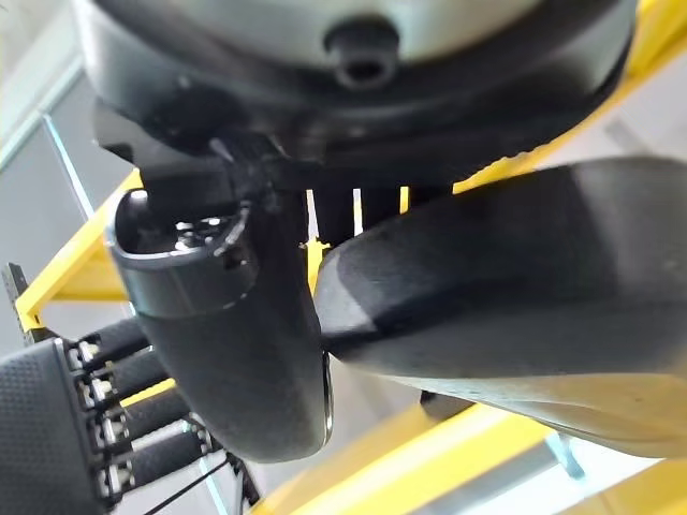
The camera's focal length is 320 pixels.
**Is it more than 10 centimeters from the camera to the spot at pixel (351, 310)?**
no

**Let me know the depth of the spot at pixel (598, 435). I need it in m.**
0.097 meters

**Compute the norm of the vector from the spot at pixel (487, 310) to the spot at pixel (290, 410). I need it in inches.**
2.1 inches

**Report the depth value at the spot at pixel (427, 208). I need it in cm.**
7.9 centimeters

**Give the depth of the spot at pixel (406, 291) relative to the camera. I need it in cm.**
7.4 centimeters

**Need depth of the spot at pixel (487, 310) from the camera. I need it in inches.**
2.4 inches

